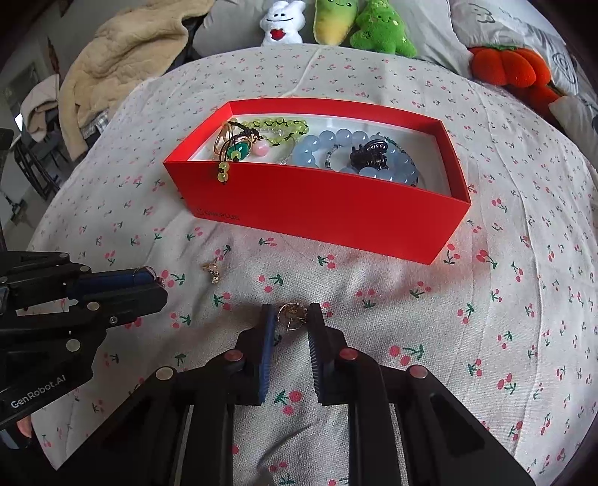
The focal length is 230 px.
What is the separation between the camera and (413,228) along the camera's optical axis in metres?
0.11

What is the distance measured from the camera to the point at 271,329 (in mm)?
98

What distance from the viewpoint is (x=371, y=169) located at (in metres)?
0.11

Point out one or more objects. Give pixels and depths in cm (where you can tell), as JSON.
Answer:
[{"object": "gold openwork charm", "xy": [292, 316], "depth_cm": 12.3}, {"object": "red box", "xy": [336, 209], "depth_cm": 11.8}, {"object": "bed", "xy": [486, 337]}]

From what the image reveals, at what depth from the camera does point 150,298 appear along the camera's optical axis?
112mm

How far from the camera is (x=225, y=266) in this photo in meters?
0.14

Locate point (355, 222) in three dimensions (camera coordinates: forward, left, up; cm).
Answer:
(12.1, -3.4, 1.6)

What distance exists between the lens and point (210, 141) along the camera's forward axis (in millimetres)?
159

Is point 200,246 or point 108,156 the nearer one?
point 200,246

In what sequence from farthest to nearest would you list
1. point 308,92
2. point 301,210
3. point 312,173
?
1. point 308,92
2. point 301,210
3. point 312,173

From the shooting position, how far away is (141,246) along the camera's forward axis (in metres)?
0.16

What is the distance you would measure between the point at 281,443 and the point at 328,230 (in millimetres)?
121

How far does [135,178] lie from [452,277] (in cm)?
30.8

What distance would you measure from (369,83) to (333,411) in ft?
1.21

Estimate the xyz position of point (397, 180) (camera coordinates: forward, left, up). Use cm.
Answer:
(11.6, -5.9, 4.0)

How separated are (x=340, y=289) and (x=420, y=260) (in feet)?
0.18

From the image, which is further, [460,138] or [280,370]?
[460,138]

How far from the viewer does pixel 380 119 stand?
0.476 feet
